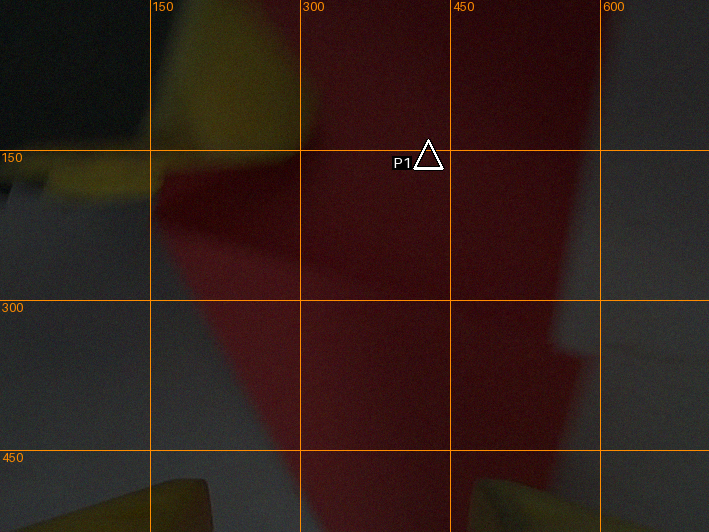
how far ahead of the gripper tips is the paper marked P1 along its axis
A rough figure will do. About 8 cm, forward only.
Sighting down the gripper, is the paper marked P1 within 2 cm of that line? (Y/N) N.
